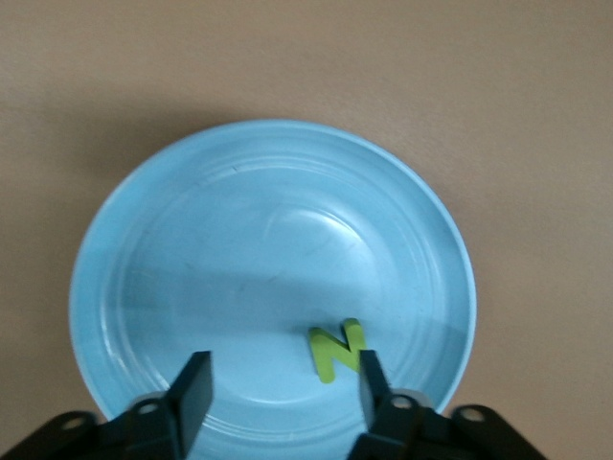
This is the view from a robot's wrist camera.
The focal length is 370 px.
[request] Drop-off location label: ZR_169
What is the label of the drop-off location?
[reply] ZR_169
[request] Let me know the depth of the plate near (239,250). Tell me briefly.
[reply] I'd say 193 millimetres.
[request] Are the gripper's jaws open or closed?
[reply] They are open.
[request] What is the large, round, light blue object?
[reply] It is a plate.
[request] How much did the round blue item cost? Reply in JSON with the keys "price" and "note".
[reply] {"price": null, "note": "The photo doesn't show what it cost, so I can't tell."}
